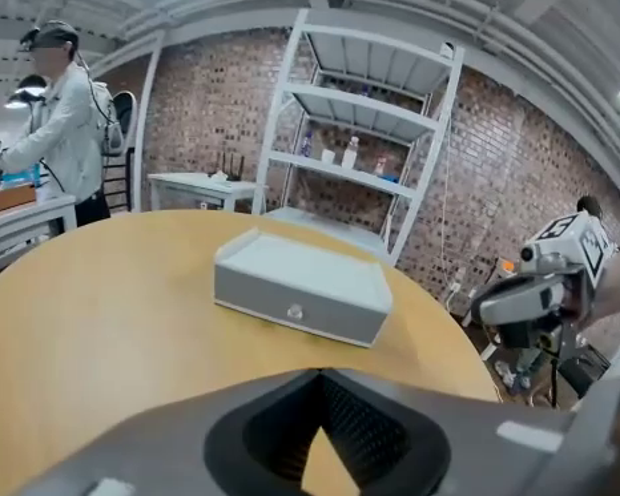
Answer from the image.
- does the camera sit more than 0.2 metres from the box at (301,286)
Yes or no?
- yes
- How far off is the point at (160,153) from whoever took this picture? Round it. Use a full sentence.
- Seen from the camera, the point at (160,153) lies at a depth of 2.6 metres.
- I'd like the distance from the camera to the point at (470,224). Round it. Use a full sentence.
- In this image, the depth of the point at (470,224) is roughly 1.5 metres.
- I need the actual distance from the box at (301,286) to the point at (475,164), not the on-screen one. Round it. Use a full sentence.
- In the real scene, the box at (301,286) and the point at (475,164) are separated by 2.0 metres, point to point.
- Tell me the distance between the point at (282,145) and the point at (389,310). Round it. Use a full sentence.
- The distance of the point at (282,145) from the point at (389,310) is about 2.1 metres.
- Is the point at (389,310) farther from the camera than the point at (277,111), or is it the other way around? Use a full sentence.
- Comparing how far the point at (389,310) and the point at (277,111) are from the camera, the farther is the point at (277,111).
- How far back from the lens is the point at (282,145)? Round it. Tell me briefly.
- The point at (282,145) sits 2.0 metres from the camera.
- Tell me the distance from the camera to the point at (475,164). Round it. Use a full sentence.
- Relative to the camera, the point at (475,164) sits at a depth of 1.4 metres.
